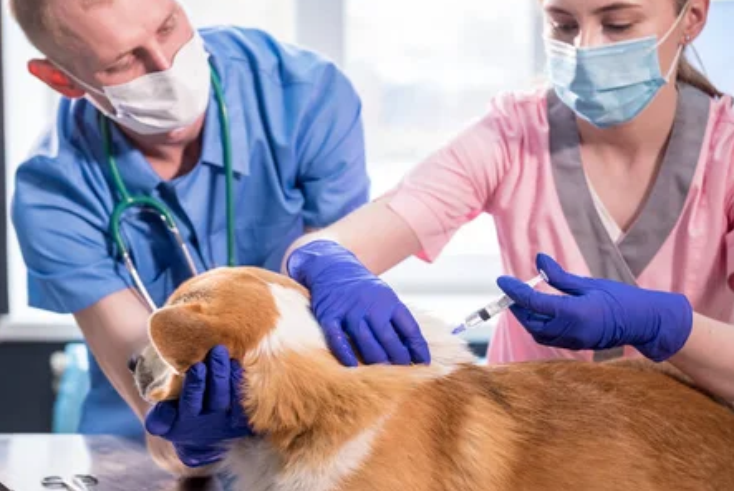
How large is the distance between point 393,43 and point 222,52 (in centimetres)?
157

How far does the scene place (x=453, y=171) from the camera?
6.02ft

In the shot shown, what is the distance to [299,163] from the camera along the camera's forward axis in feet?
6.69

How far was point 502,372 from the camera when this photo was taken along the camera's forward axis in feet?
4.76

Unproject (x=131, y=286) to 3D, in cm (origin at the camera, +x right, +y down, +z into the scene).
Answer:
(-39, 7, 192)

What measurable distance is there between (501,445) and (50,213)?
946mm

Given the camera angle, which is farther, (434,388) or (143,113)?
(143,113)

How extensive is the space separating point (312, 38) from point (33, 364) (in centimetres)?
130

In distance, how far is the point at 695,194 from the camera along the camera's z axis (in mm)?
1760

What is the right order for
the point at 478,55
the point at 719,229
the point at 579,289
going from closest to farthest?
the point at 579,289
the point at 719,229
the point at 478,55

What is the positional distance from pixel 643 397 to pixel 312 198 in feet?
2.59

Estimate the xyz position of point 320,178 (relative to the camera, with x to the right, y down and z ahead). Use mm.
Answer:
(-82, -119, 2035)

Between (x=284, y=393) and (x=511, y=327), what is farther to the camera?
(x=511, y=327)

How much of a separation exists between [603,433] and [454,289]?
2.23 metres

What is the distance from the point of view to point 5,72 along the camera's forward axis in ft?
11.1

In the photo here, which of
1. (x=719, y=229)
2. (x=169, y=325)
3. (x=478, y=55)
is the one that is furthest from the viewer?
(x=478, y=55)

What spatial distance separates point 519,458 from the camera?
1335 mm

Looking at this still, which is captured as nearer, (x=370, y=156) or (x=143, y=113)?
(x=143, y=113)

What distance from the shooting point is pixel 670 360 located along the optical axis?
152cm

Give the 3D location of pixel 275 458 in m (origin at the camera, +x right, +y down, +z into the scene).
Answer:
(-0.11, 0.25, 1.33)

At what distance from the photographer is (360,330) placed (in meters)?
1.34

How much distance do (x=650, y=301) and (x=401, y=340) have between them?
12.5 inches

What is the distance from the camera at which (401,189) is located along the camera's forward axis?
1.82m
